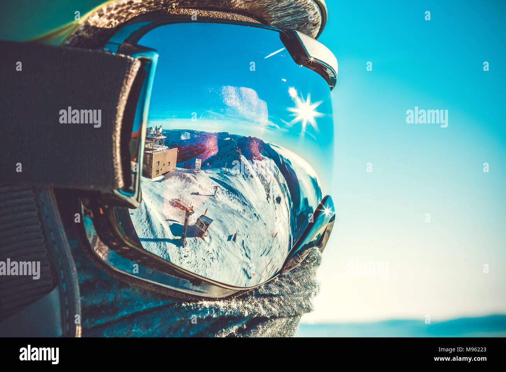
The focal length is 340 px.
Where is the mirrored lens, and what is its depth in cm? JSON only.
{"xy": [231, 152], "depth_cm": 12.9}
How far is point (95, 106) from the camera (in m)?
0.107
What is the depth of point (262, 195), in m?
0.138
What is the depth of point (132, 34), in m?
0.120
